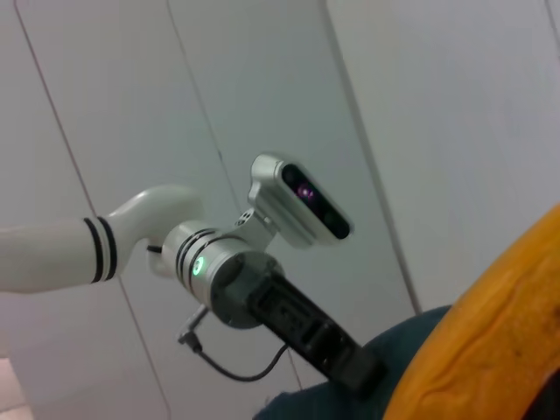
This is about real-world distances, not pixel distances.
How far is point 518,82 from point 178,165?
82.0 centimetres

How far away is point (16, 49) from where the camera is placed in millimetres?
1134

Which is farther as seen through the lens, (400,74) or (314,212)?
(400,74)

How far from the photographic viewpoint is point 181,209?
0.513 m

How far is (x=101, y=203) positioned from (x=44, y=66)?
12.88 inches

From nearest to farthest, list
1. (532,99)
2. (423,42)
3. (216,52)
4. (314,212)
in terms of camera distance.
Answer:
1. (314,212)
2. (532,99)
3. (423,42)
4. (216,52)

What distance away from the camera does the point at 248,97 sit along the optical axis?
117.5 centimetres

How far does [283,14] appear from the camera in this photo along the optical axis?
110.2cm

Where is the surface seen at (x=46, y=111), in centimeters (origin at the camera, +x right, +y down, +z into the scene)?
(-53.3, -22.5, 119.3)

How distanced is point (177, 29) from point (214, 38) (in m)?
0.084

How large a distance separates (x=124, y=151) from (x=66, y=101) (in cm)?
16.2

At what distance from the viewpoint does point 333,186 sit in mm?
1254

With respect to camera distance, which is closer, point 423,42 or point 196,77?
point 423,42

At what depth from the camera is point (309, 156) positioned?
4.026 ft

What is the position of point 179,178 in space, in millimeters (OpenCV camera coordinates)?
(-250, -78, 1249)

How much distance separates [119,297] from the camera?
4.521 feet

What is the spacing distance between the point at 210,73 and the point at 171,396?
87.0 cm

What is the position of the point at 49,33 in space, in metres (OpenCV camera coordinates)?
(-0.494, -0.373, 1.119)

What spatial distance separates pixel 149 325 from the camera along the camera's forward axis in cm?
140.0

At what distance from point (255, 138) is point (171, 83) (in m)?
0.218

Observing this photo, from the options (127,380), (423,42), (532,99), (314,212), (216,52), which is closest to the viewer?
(314,212)

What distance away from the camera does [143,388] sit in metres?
1.445
